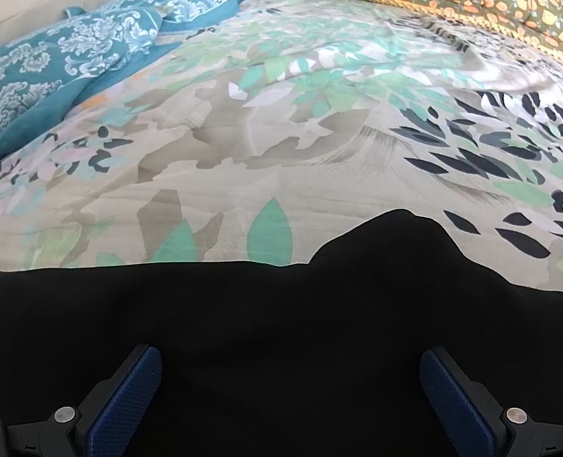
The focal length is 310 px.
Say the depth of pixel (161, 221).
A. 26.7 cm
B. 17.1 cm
B.
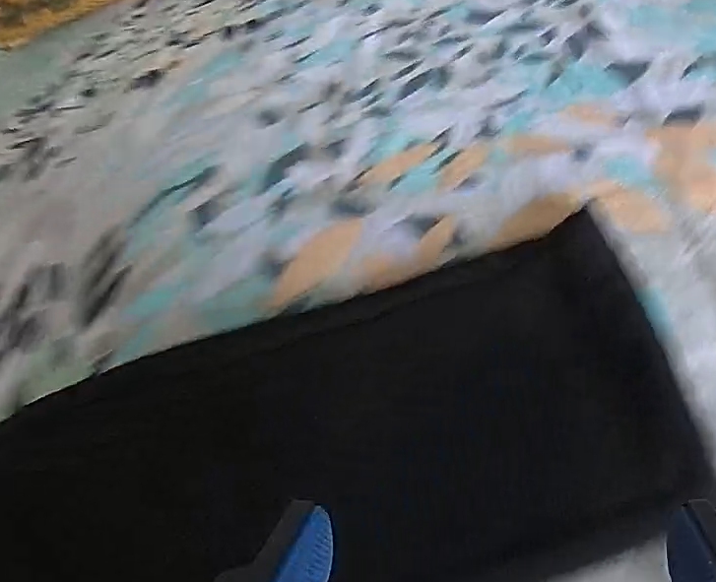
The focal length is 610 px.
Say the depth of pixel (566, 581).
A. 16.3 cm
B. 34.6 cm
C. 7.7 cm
A.
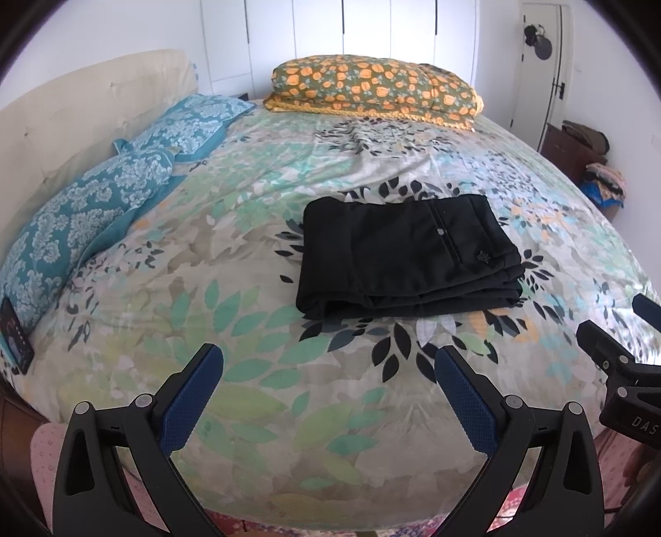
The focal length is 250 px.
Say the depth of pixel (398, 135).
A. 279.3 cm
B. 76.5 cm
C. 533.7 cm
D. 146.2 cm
B.
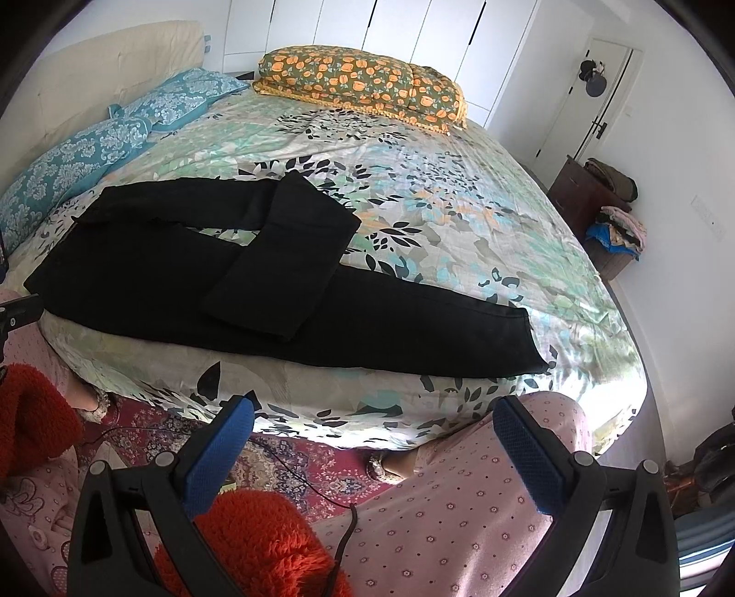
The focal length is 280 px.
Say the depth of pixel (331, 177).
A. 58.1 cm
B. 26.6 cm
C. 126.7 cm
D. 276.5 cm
A.
